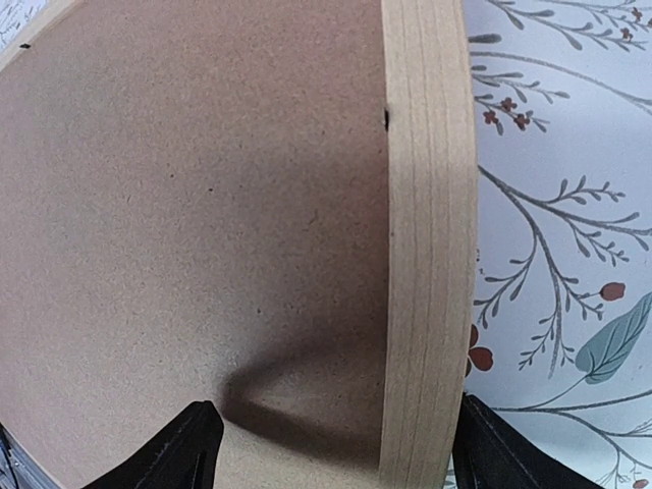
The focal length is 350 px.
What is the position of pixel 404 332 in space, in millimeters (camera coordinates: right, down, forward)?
(19, 23, 84)

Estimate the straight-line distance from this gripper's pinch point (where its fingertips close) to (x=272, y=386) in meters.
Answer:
0.022

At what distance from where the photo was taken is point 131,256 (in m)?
0.113

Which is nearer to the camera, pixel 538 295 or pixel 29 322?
pixel 538 295

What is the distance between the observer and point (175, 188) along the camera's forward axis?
10.5 centimetres

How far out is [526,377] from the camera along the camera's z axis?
8.6 cm

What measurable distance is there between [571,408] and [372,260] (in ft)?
0.263

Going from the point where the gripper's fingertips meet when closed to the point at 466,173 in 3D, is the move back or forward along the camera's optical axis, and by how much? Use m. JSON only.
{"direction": "back", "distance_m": 0.017}

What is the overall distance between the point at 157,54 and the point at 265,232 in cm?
7.8

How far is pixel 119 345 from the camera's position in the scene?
120 millimetres

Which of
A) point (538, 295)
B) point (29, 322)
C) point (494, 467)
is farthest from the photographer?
point (29, 322)

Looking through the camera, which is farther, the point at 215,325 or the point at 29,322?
the point at 29,322

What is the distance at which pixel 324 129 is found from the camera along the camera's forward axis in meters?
0.093

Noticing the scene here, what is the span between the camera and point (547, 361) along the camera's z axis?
8.4 cm

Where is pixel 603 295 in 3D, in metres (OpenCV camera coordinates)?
(0.078, 0.015, 0.076)

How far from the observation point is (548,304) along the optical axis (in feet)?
0.270

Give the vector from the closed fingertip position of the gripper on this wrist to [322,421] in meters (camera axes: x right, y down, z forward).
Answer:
(-0.003, 0.005, 0.008)

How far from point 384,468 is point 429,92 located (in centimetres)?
10.6

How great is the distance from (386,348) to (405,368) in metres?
0.011

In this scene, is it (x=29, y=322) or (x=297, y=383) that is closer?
(x=297, y=383)

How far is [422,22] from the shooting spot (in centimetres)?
7.5

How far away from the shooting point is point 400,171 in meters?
0.081

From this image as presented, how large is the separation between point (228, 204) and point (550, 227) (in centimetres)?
9.2

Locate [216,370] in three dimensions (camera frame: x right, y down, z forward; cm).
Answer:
(-3.7, 4.3, 10.7)

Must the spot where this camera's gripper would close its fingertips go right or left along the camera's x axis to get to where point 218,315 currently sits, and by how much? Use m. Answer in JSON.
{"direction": "left", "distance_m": 0.036}

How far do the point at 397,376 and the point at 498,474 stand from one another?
37 millimetres

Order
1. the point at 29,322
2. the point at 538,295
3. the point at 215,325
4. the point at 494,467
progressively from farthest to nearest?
the point at 29,322, the point at 215,325, the point at 538,295, the point at 494,467
